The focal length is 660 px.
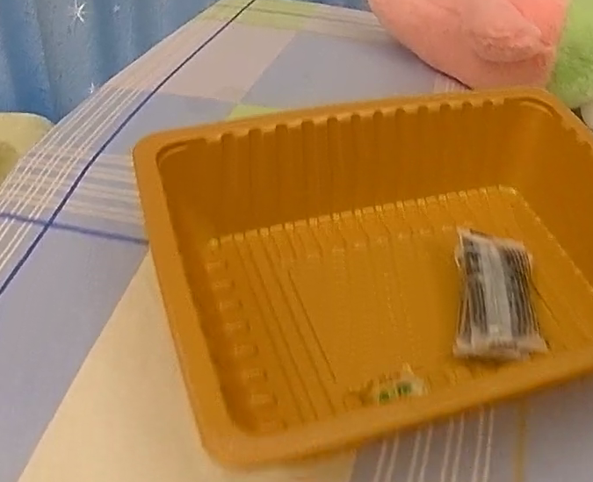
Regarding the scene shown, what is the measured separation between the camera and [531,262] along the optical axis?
1.207 ft

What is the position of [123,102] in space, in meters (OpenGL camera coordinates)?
(-0.146, 0.118, -0.528)

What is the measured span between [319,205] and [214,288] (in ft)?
0.283

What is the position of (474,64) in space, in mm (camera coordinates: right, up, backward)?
(144, 152, -523)

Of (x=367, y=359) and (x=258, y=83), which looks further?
(x=258, y=83)

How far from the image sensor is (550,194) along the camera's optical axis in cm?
40.8

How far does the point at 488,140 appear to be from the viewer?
41.9 centimetres

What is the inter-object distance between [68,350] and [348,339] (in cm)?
15.1

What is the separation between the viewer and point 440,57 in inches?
21.97

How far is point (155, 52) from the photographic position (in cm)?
60.6

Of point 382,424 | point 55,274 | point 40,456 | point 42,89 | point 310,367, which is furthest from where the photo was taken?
point 42,89

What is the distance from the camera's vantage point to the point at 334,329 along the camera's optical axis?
34.4 centimetres

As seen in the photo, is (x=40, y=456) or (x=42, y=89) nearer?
(x=40, y=456)

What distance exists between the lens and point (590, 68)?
47.4 cm

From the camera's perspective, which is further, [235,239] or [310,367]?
[235,239]

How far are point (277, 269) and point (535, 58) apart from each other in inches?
10.62

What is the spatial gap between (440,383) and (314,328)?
72 millimetres

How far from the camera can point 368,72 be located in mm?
585

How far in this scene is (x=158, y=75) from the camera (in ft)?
1.856

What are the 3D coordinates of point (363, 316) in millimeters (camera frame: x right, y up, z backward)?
(36, -41, -351)

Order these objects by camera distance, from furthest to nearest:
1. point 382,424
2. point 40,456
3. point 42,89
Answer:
point 42,89 → point 40,456 → point 382,424

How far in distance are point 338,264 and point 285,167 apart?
0.066 meters

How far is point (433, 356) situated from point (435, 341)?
1.0 cm
